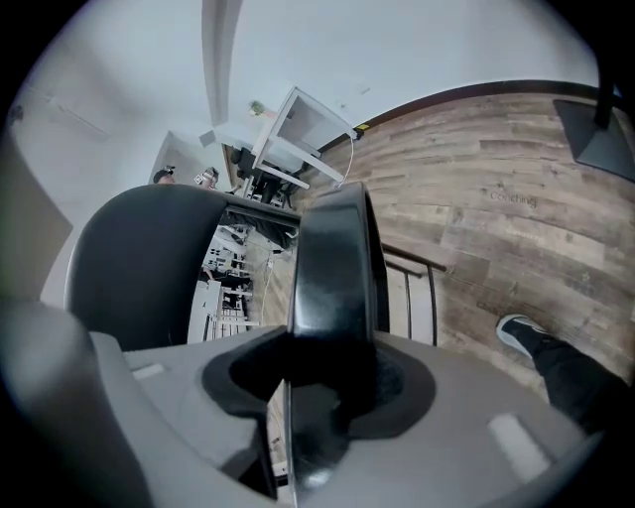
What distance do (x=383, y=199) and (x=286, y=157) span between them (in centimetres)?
185.0

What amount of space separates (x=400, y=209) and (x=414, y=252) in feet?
0.894

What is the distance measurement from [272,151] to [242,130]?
1.747 feet

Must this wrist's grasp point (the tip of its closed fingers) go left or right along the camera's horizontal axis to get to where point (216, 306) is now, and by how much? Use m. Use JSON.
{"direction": "left", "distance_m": 2.163}

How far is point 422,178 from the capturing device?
2.262 feet

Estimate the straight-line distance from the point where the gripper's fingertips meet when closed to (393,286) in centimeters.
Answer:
78.8

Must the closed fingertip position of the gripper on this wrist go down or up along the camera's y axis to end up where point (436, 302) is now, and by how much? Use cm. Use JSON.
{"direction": "down", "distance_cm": 16.5}

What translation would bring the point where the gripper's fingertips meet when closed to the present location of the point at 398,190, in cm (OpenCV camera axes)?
(50.2, -44.9, 71.3)

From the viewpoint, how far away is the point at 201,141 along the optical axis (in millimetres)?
1535

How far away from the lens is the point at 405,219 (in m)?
0.756

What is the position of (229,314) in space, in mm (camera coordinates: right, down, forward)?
(-2539, 1722, 3741)

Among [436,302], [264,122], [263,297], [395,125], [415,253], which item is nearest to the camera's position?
[436,302]

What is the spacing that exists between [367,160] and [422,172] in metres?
0.541

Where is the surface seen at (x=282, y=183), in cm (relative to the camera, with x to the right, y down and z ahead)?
(-59.8, -117.4, 229.9)

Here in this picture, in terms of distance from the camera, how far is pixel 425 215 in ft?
2.161

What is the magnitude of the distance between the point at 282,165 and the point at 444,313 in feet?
9.029

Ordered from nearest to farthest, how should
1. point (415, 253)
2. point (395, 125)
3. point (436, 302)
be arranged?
point (436, 302) → point (415, 253) → point (395, 125)

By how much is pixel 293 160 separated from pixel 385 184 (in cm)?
175.6

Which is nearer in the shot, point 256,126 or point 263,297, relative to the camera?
point 256,126

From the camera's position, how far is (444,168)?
57.8 centimetres

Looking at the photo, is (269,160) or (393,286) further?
(269,160)

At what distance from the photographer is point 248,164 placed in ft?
6.177

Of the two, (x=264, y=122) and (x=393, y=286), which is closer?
(x=393, y=286)

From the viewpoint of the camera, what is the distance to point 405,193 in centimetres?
77.4

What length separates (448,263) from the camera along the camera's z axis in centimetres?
53.2

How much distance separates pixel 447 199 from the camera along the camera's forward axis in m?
0.564

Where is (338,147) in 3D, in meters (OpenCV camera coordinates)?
(0.239, -1.255, 1.530)
